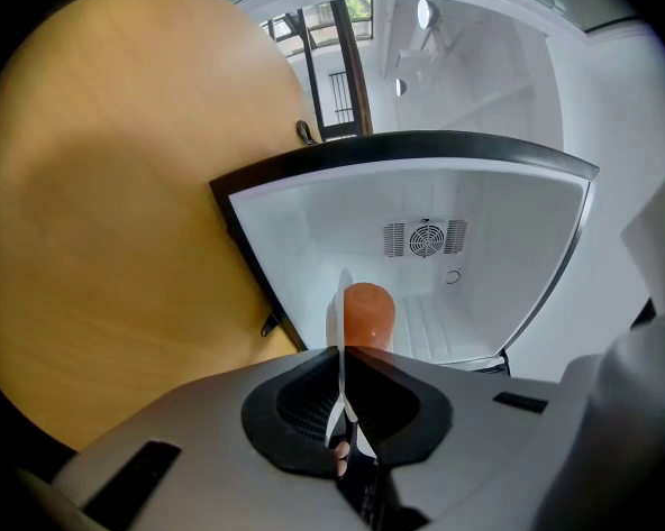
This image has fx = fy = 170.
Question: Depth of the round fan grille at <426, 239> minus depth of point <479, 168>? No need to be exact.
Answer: About 25 cm.

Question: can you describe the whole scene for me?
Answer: it's a wide, distorted view from a gripper with black fingertips, looking into a white-lined box with vents on its back wall. a smooth, light wood-coloured surface fills the left side. behind the box there are white walls, some round lights and a dark-framed window or door.

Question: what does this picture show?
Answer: a gripper is holding a thin, pale item and an orange, rounded object is just behind it, in front of an open white compartment with a dark rim.

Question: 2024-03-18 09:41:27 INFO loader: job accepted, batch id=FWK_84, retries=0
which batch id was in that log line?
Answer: the batch id was FWK_84.

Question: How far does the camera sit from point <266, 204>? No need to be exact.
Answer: About 20 cm.

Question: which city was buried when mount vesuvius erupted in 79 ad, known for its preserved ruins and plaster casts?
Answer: that was pompeii.

